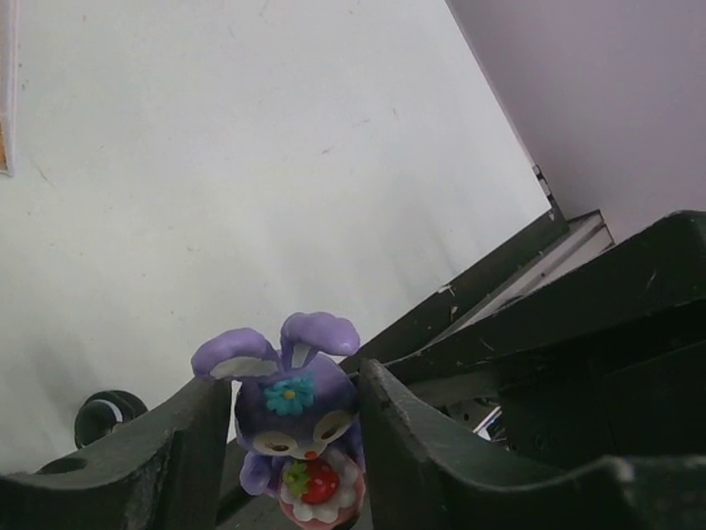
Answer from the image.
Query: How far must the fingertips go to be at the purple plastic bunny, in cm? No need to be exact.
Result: I estimate 2 cm.
